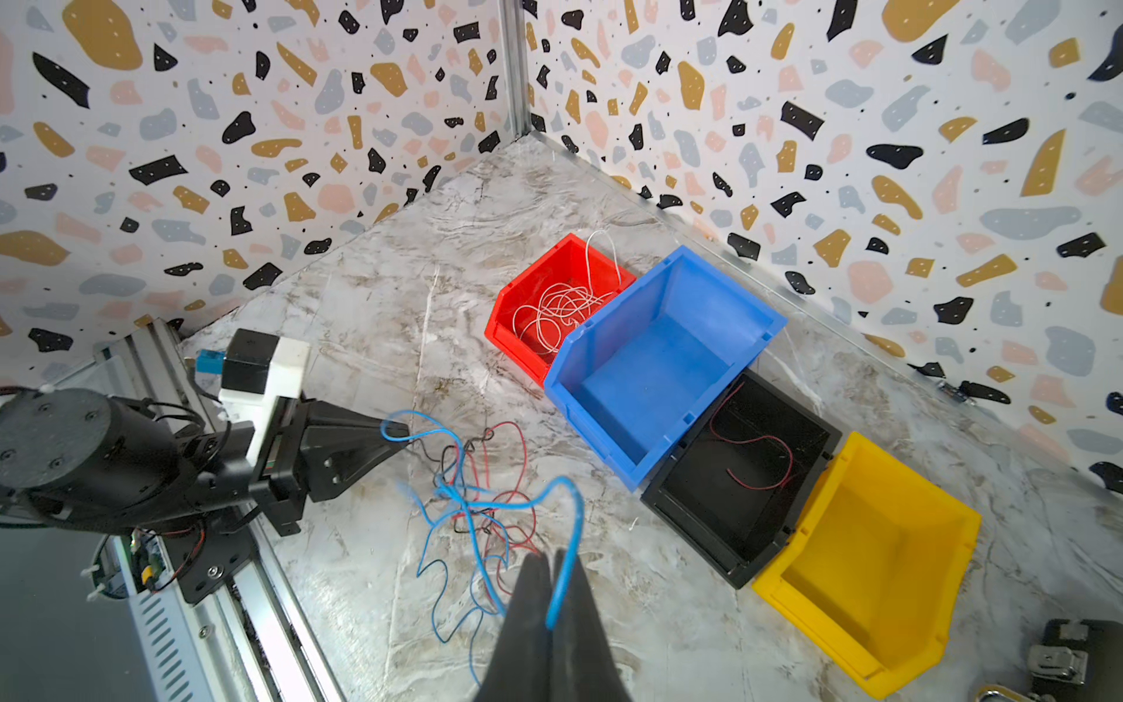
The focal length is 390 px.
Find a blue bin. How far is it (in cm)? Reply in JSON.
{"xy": [649, 361], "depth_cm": 54.6}
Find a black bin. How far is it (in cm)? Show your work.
Pixel: (734, 522)
Opposite edges: (688, 542), (805, 410)
Apparent size = √((805 − 688)² + (542 − 410)²) = 176 px
Physical size ≈ 18.4 cm
Depth = focal length × physical size ÷ apparent size = 390 × 18.4 ÷ 176 = 40.8 cm
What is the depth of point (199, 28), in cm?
47.1
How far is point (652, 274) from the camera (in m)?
0.48
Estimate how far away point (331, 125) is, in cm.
62.5
